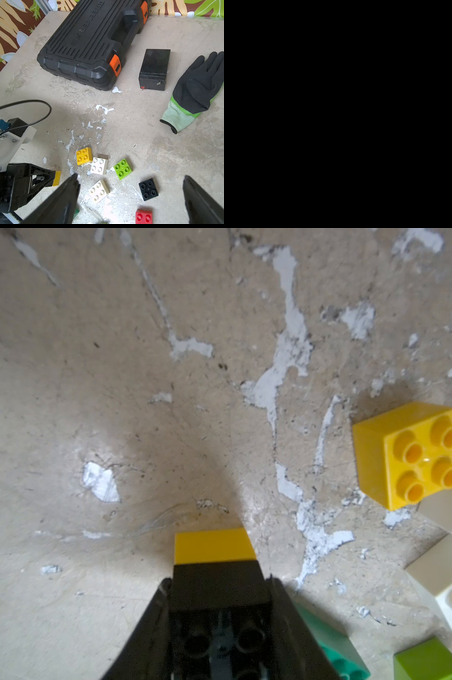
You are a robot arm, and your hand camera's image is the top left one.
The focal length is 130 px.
1. Which side would I find the white square brick at (98, 165) on relative to my fingers, left or right? Tell me briefly.
Going by the photo, left.
2. How far do the fingertips need to slide left or right to match up with the small plain black box at (155, 69)? Reply in plain English.
68 millimetres to the right to line up with the small plain black box at (155, 69).
3. Find the gripper displacement, left-right and up-down in the camera view, that aligns it with the loose black square brick at (149, 189). Answer in a sentence.
Slide 41 millimetres to the right and 161 millimetres down.
4. how far should the hand go to the side and up or down to be in front of the black-and-green work glove at (199, 85)
Answer in a sentence.
I'd say 175 millimetres to the right and 2 millimetres up.
